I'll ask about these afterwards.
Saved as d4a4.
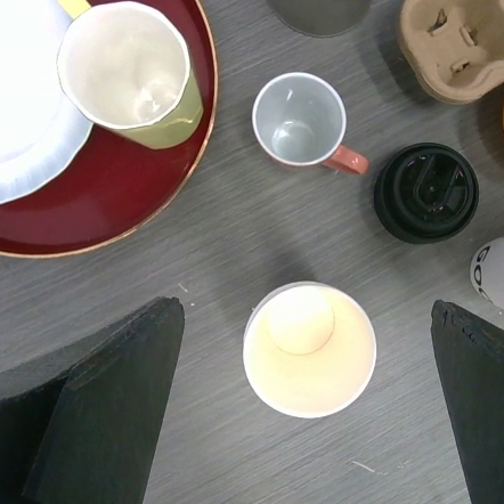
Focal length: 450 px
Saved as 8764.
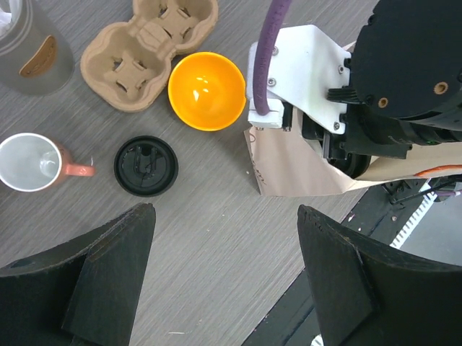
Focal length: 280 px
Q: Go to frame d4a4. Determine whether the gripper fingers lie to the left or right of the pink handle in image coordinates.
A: Left.
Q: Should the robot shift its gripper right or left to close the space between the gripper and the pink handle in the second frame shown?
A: Left.
